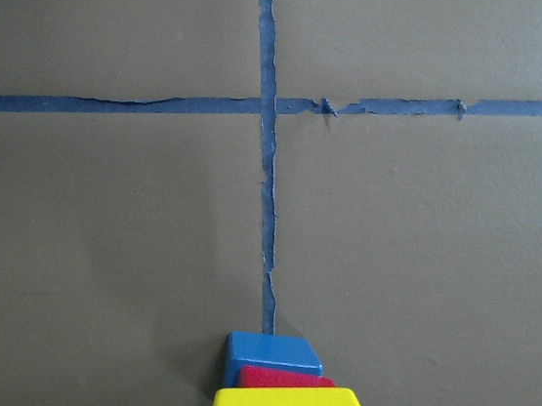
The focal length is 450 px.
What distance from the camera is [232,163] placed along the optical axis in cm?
28.2

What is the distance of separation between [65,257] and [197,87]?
0.429ft

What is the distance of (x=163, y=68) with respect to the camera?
0.277 meters

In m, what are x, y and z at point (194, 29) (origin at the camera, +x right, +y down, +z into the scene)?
(-0.047, -0.107, 0.279)

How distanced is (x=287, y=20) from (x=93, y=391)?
0.259m

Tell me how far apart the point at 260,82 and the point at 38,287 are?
7.24 inches

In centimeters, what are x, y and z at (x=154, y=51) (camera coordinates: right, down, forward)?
(-7.1, -9.3, 27.6)

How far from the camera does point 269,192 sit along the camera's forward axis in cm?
28.5

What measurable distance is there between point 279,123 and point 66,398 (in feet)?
0.700

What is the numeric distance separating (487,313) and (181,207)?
0.211m

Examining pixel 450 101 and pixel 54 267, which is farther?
pixel 450 101

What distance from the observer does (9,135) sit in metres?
0.266

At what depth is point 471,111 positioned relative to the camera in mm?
300

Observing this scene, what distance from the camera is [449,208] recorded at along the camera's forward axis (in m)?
0.299

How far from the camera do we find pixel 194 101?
10.99 inches

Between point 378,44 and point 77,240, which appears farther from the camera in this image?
point 378,44

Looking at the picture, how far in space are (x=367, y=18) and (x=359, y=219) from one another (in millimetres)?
128

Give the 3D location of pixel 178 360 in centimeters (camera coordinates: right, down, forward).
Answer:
(-5.7, 9.8, 27.9)

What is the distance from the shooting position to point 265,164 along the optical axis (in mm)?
284

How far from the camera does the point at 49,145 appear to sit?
26.9cm
